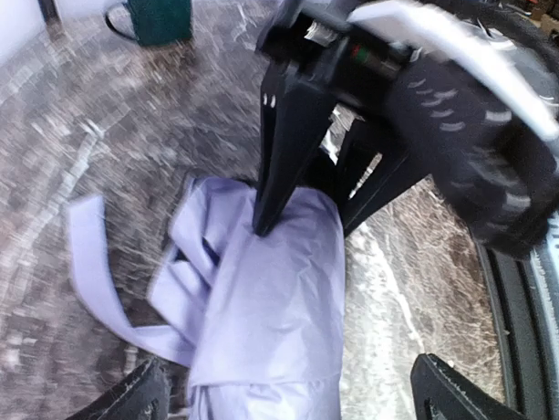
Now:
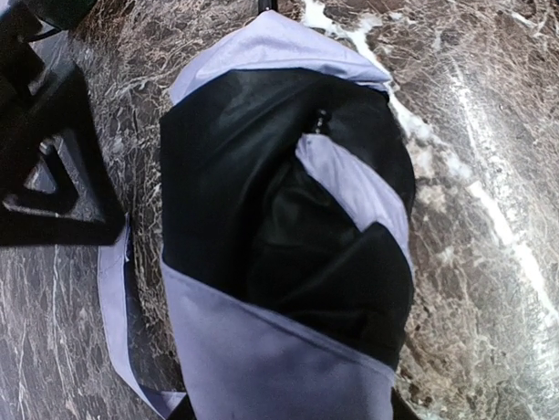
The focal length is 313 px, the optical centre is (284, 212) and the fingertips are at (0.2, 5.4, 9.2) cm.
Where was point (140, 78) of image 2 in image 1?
[205, 126]
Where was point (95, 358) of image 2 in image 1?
[67, 287]
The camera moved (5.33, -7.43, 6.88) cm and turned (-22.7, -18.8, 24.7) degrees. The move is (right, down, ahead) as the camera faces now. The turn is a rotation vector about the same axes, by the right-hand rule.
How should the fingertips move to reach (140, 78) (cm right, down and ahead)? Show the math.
In image 1: (205, 126)
Lens distortion: too large to triangulate
Depth by eye ≈ 17.0 cm
Right of the camera ≈ -9.0 cm
Down from the camera ≈ -8.3 cm
Offset = (right, down, depth) - fingertips = (-9.0, -8.3, 17.0) - (0.2, 5.4, 9.2) = (-9.2, -13.7, 7.8) cm
Would closing now pinch that exact spot? no
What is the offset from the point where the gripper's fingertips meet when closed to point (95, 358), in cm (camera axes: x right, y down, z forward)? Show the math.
In image 1: (67, 287)
Lens distortion: significant, but it mostly cancels in the depth
Without the rotation = (67, 287) rotated by (22.7, 18.8, -24.7) degrees = (216, 212)
Disparity in y = 212 - 358 = -146 px
Pixels from centre = 212 - 212 = 0 px
Depth = (focal length × move down - pixels from centre × move ahead) / disparity = (313 × (-7.43) - 0 × 6.88) / (-146) = (-2325.59 - 0) / (-146) = -2325.59 / (-146) = 15.9 cm
Right of the camera ≈ -12.0 cm
Down from the camera ≈ 9.2 cm
Offset = (right, down, depth) - fingertips = (-12.0, 9.2, 15.9) - (0.2, 5.4, 9.2) = (-12.2, 3.8, 6.7) cm
Would closing now pinch that exact spot? no
